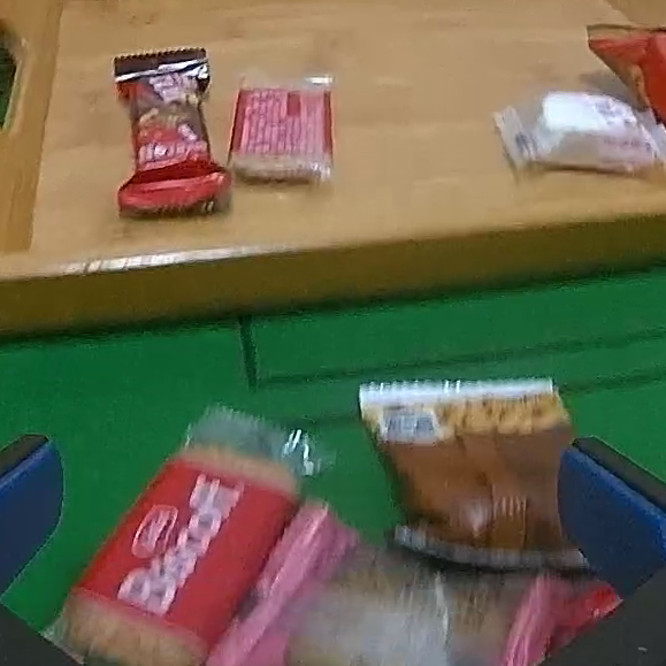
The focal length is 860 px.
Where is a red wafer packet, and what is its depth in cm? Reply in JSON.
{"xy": [281, 117], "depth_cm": 31.6}
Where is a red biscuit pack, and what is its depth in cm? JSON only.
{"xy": [194, 555], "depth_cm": 17.7}
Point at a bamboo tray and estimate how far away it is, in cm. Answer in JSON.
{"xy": [390, 261], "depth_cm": 25.1}
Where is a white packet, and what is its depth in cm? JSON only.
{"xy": [586, 129], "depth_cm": 29.6}
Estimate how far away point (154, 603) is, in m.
0.17
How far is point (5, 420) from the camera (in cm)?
22.0
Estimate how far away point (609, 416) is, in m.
0.23
